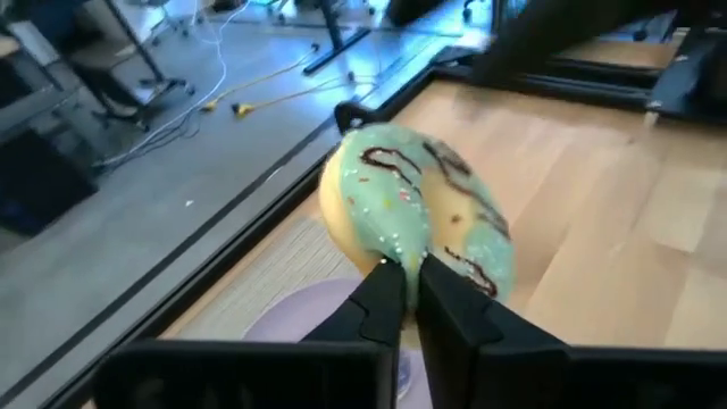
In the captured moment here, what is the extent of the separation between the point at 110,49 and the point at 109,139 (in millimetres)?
1131

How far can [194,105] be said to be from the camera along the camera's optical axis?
119.00 inches

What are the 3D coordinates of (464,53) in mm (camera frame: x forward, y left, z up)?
(627, -166, 265)

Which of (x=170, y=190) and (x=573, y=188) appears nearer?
(x=573, y=188)

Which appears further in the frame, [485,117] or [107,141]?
[107,141]

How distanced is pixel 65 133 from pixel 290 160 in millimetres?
1794

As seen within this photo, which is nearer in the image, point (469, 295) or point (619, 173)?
point (469, 295)

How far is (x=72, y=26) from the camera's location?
3045 mm

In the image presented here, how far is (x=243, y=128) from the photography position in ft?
8.368

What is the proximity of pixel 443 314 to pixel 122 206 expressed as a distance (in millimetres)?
2614

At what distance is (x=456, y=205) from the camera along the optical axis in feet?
0.426

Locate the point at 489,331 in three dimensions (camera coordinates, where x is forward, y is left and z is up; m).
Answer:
(0.062, -0.021, -0.021)

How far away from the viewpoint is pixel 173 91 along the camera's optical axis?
10.939ft

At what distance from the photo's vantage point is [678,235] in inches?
13.02

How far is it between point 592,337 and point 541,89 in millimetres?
364

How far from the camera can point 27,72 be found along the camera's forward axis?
2.337 metres

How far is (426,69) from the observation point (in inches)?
24.51
